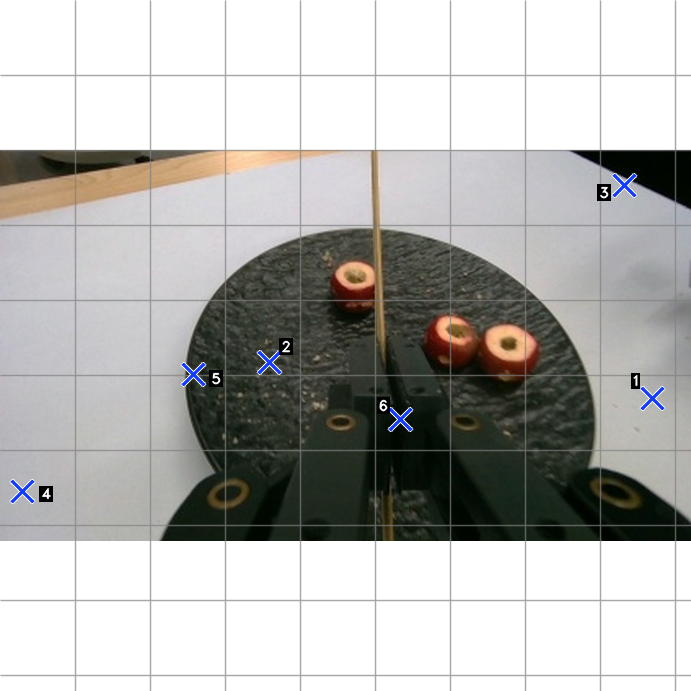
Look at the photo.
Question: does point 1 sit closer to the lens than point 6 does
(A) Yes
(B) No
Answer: B

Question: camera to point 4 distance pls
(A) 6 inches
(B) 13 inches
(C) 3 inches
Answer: A

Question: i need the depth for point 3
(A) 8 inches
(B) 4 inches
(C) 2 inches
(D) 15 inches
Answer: D

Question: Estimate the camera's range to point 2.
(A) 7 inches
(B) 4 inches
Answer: A

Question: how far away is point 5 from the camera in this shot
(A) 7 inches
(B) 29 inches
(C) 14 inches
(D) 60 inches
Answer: A

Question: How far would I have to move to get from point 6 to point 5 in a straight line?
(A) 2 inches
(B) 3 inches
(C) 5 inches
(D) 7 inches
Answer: C

